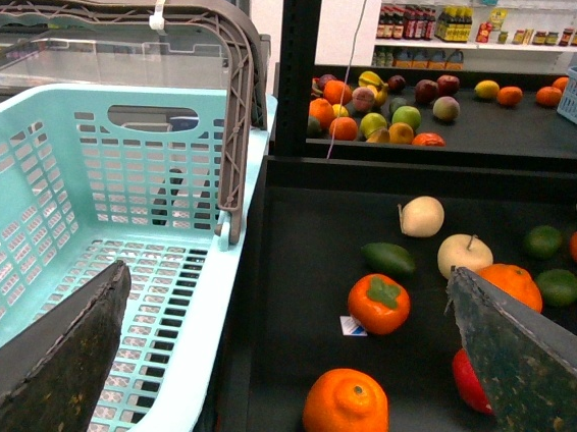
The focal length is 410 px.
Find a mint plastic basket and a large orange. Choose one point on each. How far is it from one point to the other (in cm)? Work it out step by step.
Mint plastic basket: at (45, 192), depth ≈ 46.2 cm
Large orange: at (347, 400), depth ≈ 42.5 cm
Gap in the image plane ≈ 40.2 cm
Depth gap = 46.2 − 42.5 = 3.7 cm
Total distance = √(gap in the image plane² + depth gap²) = √(40.2² + 3.7²) = 40.4 cm
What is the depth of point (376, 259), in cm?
68.9
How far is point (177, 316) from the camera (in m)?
0.415
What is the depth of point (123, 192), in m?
0.503
